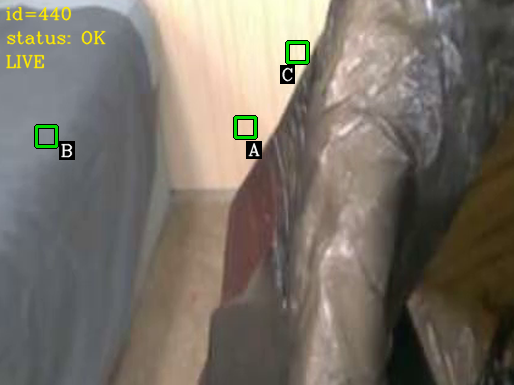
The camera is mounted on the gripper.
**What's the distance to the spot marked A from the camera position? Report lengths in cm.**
96.1 centimetres.

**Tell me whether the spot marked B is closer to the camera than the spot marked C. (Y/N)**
Y.

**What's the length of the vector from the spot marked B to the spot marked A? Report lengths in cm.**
40.4 centimetres.

